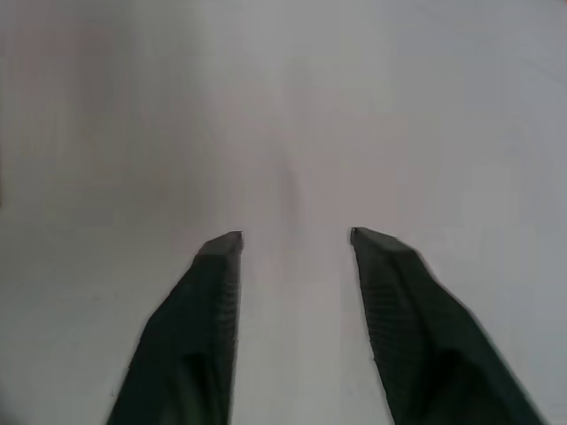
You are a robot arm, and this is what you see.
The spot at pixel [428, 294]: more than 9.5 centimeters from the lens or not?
no
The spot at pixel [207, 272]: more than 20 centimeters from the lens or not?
no
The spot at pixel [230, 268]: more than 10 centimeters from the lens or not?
no
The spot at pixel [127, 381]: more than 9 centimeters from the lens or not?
no
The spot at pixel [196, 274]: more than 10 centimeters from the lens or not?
no
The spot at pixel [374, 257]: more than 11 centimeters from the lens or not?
no
